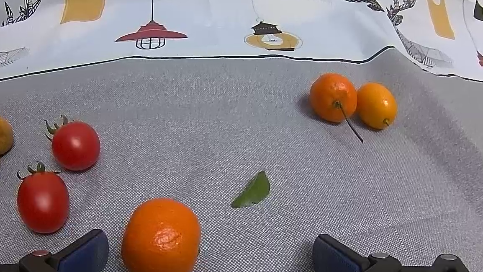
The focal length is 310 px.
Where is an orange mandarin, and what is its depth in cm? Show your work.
Location: (161, 242)
Endpoints: (122, 236), (199, 249)
Size in the image = sqrt((199 - 122)^2 + (249 - 236)^2) = 78 px
True size ≈ 3.2 cm
Depth = focal length * true size / size in the image = 310 * 3.2 / 78 = 12.7 cm
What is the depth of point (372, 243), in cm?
15.1
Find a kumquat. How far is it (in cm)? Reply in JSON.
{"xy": [376, 106], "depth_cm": 22.4}
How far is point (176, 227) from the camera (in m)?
0.124
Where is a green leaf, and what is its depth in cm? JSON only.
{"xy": [252, 196], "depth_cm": 17.5}
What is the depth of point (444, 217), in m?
0.162
